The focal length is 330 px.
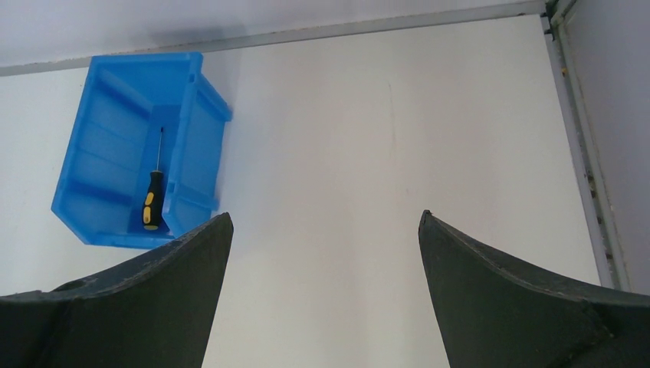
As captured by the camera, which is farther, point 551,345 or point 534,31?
point 534,31

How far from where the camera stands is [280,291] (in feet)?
1.397

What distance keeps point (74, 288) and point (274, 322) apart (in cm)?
37.9

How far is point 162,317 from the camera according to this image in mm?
87

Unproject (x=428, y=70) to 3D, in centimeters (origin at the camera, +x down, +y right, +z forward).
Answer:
(-16.4, 14.5, 47.4)

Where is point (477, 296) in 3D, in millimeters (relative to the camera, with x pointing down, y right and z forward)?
(31, 41, 90)

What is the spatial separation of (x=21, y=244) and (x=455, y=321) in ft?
2.106

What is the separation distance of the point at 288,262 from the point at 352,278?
0.283 feet

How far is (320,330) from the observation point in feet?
1.338

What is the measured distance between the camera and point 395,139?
454 mm

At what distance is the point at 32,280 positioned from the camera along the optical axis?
0.479 m

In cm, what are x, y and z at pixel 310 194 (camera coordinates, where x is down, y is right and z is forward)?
(1.4, -2.4, 45.2)

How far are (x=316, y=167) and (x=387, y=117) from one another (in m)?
0.122

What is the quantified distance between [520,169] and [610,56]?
17.0 cm

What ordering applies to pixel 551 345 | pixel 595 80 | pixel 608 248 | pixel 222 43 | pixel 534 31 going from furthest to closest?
pixel 222 43, pixel 534 31, pixel 595 80, pixel 608 248, pixel 551 345

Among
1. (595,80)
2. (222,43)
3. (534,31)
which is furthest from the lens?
(222,43)

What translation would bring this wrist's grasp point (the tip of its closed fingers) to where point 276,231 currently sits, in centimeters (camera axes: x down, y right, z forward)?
(4.6, -6.8, 29.7)

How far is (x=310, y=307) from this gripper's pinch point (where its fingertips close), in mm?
301

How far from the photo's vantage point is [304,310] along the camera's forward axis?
0.416m

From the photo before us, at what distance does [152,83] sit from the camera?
1.515 ft

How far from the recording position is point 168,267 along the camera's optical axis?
90mm

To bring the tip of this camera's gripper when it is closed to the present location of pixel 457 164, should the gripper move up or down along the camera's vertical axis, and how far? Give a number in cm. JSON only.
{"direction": "up", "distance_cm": 4.3}

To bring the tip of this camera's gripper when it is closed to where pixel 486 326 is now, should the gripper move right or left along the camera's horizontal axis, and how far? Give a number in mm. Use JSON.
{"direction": "right", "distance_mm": 43}

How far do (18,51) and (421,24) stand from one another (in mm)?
659

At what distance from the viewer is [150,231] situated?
1.538ft

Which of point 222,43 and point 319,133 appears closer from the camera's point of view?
point 319,133
